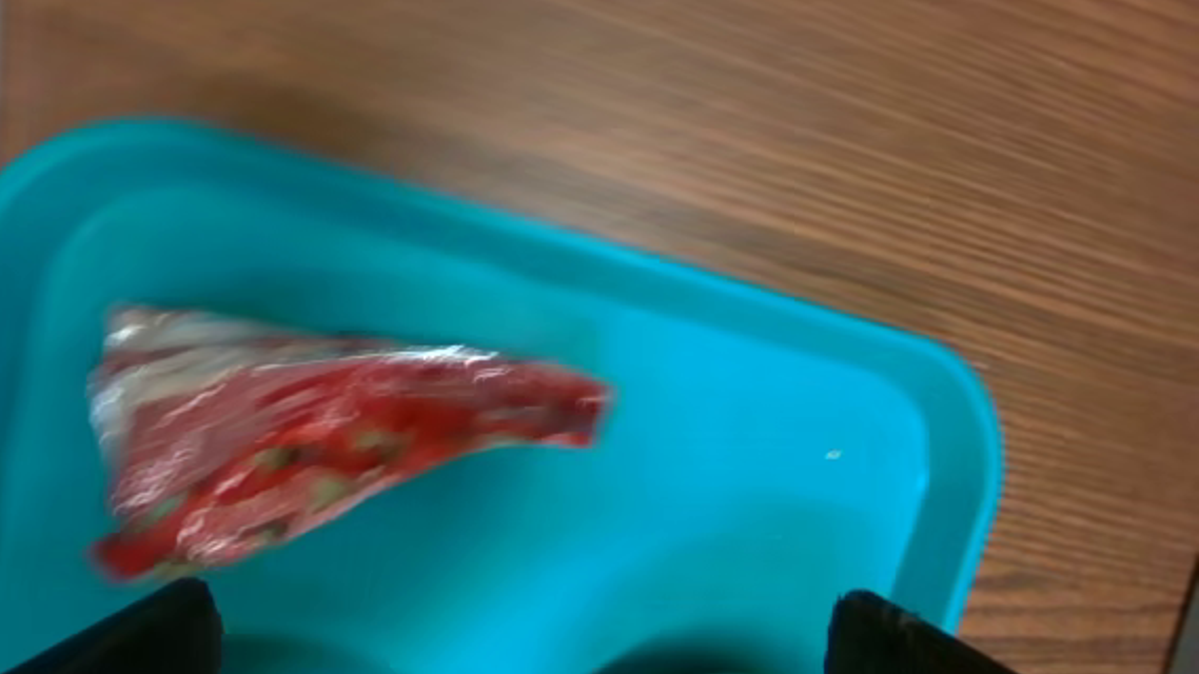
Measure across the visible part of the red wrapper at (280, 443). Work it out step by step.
True size ≈ 12.5 cm
Edges: (104, 443), (588, 443)
Size in the image = 588 - 104 = 484 px
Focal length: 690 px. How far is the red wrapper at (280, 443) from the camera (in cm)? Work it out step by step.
Distance = focal length · true size / size in the image = 690 · 12.5 / 484 = 17.8 cm
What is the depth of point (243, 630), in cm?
19.6
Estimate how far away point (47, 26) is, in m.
0.169
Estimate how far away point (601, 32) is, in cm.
19.5
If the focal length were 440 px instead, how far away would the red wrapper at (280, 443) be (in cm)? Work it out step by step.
Distance = focal length · true size / size in the image = 440 · 12.5 / 484 = 11.4 cm
